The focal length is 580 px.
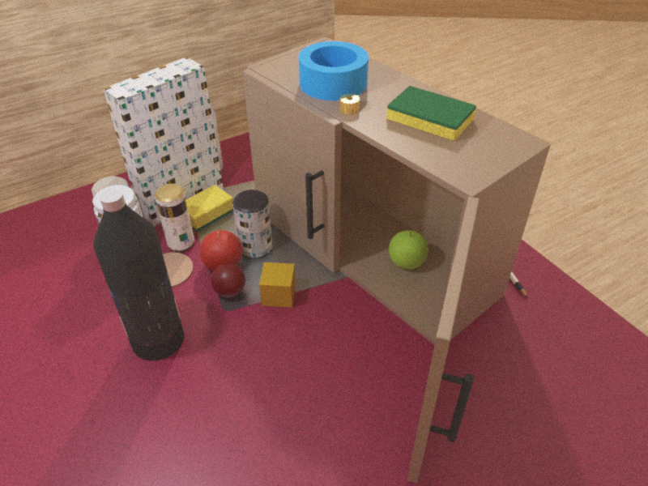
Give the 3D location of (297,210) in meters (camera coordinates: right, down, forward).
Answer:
(-0.049, -0.061, 1.084)

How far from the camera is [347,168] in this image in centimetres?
123.9

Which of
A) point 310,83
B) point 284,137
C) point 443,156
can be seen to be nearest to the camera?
point 443,156

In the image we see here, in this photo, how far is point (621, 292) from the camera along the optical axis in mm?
1958

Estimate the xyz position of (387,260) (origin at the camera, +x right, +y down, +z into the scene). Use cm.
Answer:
(12.1, 3.3, 110.4)

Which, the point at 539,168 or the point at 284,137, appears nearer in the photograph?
the point at 539,168

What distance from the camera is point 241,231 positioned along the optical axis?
108.0cm

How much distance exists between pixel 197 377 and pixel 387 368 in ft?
1.004

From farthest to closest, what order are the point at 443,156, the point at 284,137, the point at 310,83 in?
the point at 284,137
the point at 310,83
the point at 443,156

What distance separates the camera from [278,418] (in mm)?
876

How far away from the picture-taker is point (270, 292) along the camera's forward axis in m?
1.012

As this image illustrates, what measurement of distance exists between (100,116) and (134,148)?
29.3cm

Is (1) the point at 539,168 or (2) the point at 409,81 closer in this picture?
(1) the point at 539,168

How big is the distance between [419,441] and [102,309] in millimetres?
614

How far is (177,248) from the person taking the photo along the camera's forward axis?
112.7 cm

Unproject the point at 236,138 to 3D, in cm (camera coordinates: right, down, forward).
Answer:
(-21.7, -25.9, 143.5)

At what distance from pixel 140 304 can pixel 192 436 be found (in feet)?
0.682

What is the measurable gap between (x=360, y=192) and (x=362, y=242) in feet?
0.487

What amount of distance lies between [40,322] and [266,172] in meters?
0.482

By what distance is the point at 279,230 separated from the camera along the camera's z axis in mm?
1183

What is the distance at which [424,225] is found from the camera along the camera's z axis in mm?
1131

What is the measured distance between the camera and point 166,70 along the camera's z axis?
3.522 feet
